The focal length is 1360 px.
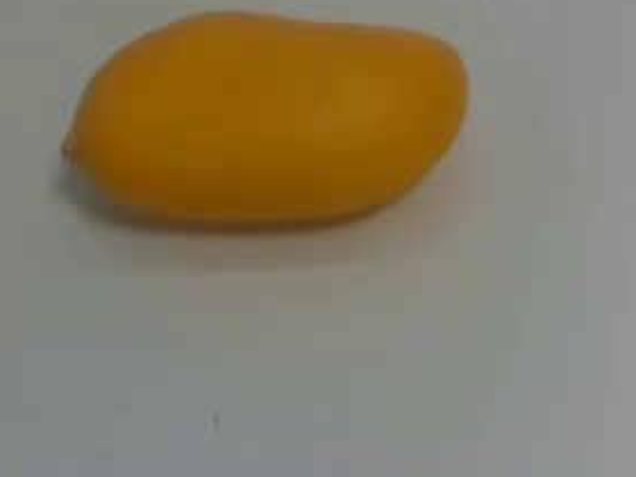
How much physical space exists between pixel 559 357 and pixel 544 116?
0.094 m

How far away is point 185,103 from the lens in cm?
40.3

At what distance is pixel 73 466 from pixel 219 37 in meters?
0.135

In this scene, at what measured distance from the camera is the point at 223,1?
503 millimetres

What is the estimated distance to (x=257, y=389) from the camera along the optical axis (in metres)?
0.410

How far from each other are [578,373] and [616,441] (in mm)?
24

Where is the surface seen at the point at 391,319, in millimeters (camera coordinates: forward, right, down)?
(421, 23, 25)

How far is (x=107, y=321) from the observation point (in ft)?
1.401

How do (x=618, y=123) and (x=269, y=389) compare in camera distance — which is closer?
(x=269, y=389)

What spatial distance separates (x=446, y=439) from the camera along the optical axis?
39.5cm

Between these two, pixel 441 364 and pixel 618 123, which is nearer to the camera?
pixel 441 364

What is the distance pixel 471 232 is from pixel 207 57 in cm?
10.1

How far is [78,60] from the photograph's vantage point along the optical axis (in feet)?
1.611

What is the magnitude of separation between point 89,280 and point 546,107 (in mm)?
163

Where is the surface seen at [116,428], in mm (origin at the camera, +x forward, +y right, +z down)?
(405, -60, 57)

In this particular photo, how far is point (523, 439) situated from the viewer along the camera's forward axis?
0.394m

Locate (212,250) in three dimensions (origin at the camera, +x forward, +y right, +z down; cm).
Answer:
(44.0, -3.4, 0.4)

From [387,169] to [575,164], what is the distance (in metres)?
0.077

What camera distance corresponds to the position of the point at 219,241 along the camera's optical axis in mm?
442

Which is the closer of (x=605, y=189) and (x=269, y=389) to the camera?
(x=269, y=389)

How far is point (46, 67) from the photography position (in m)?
0.490
